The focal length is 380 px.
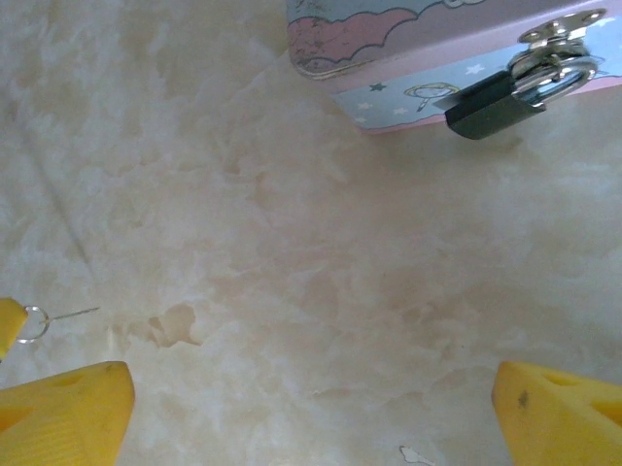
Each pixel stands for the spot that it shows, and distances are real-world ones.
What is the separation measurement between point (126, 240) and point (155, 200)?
3.8cm

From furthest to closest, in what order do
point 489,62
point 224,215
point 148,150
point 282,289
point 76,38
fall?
point 76,38, point 148,150, point 224,215, point 282,289, point 489,62

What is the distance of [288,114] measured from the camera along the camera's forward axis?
226 millimetres

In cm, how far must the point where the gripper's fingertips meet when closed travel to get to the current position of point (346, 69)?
10.2

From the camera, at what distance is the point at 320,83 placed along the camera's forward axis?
141 mm

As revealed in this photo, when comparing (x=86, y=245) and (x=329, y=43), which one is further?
(x=86, y=245)

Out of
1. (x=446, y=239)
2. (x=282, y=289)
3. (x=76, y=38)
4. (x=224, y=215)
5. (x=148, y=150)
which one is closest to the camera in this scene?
(x=446, y=239)

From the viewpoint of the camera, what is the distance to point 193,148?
0.25 metres

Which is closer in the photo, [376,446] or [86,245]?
[376,446]

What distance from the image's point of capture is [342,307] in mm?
204

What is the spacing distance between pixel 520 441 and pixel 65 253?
0.32 m

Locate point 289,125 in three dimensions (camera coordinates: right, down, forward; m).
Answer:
(-0.013, -0.066, 0.225)

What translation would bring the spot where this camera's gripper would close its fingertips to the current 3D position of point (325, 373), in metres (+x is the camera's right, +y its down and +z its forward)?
(0.007, 0.038, 0.112)

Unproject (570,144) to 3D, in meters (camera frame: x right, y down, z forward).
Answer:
(0.114, -0.041, 0.167)

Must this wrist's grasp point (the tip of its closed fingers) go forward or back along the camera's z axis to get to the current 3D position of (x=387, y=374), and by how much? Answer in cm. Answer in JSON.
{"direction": "forward", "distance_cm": 9.8}

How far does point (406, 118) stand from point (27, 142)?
33.0 centimetres

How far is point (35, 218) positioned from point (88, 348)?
0.409 feet

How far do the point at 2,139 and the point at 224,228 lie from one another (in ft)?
0.88

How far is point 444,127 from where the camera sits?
189mm

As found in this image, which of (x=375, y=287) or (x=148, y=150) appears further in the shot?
(x=148, y=150)

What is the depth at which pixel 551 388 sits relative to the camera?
0.247 feet

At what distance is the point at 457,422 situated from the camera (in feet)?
0.58

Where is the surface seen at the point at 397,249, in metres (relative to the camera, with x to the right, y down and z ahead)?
(0.044, 0.007, 0.194)

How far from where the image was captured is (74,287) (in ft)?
0.96

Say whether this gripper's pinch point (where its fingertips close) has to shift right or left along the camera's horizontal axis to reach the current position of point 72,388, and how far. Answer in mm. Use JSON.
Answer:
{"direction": "left", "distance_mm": 48}

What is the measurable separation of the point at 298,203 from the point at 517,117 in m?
0.12

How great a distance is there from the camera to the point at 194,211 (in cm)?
24.9
